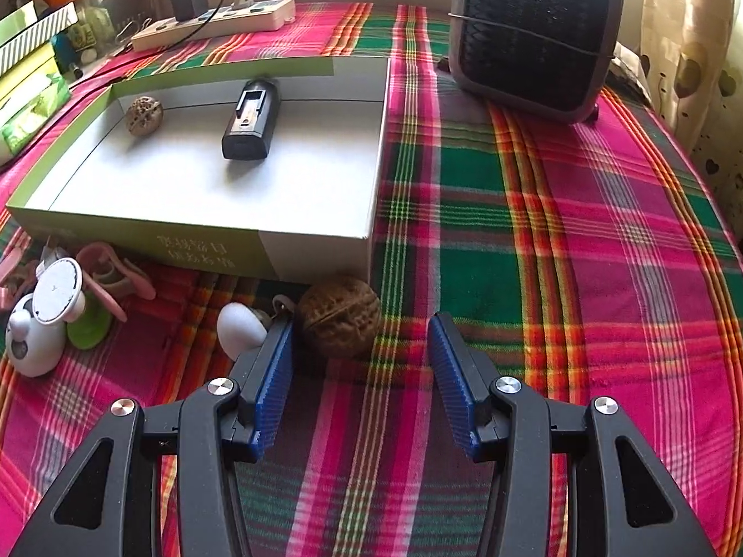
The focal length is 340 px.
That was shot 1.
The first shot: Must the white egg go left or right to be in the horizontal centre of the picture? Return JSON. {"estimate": "right"}
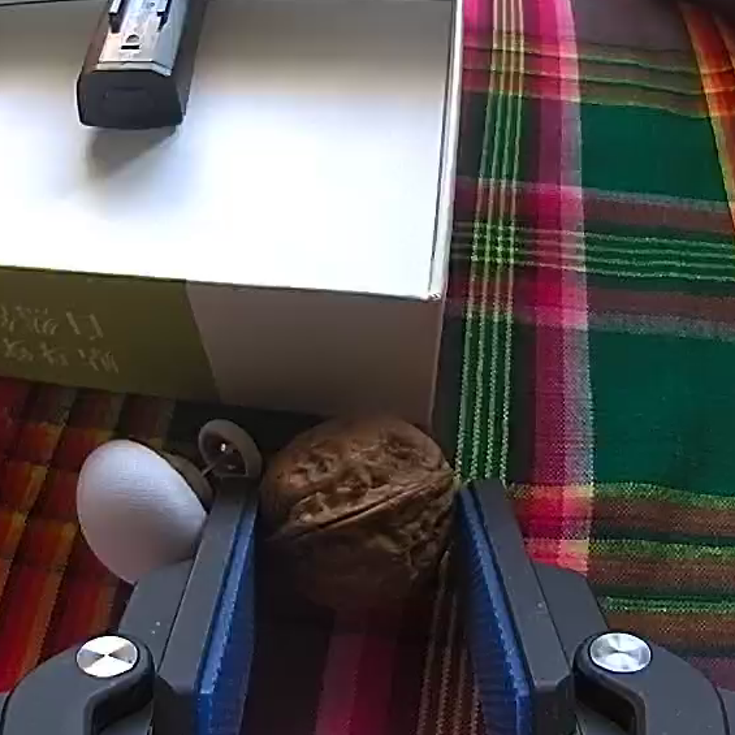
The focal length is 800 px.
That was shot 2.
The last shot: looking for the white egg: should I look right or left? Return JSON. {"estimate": "left"}
